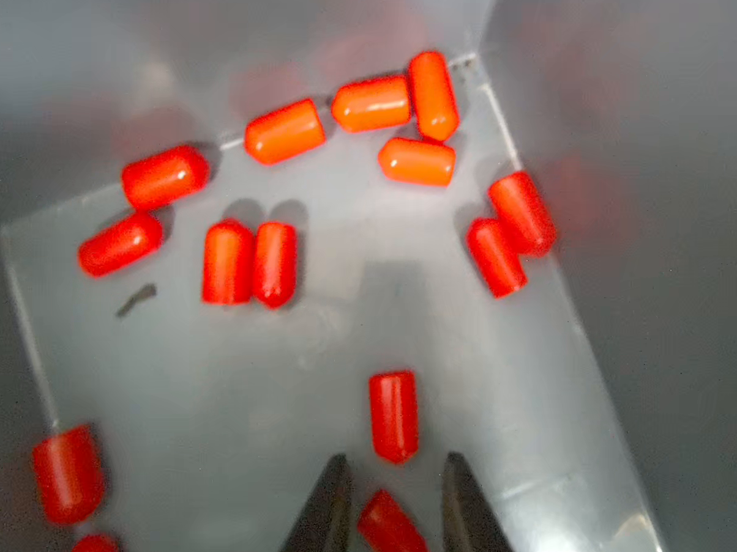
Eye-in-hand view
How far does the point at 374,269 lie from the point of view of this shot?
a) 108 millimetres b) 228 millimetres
a
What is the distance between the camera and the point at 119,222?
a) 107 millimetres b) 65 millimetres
a
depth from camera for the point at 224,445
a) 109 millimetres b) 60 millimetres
a
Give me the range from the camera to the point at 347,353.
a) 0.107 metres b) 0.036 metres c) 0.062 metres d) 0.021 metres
a
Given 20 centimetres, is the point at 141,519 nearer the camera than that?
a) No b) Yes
b
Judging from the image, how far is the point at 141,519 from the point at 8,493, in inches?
1.1 inches
